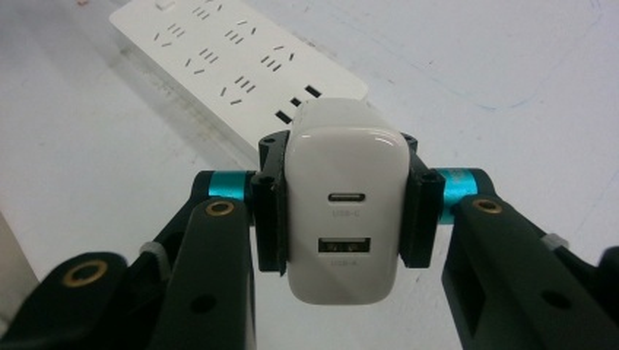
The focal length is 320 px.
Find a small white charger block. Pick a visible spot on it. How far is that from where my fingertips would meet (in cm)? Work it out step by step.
Where the fingertips would meet: pixel (334, 193), depth ≈ 11.2 cm
Small white charger block: pixel (346, 152), depth ≈ 8.4 cm
Ahead = object depth − fingertip depth = 8.4 − 11.2 = -2.8 cm
Right of the fingertips ≈ 0.1 cm
Down from the fingertips ≈ -1.2 cm
Distance = √(ahead² + right² + down²) = √((-2.8)² + 0.1² + (-1.2)²) = 3.0 cm
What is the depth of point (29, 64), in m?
0.286
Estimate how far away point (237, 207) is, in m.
0.077
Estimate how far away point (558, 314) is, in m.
0.048
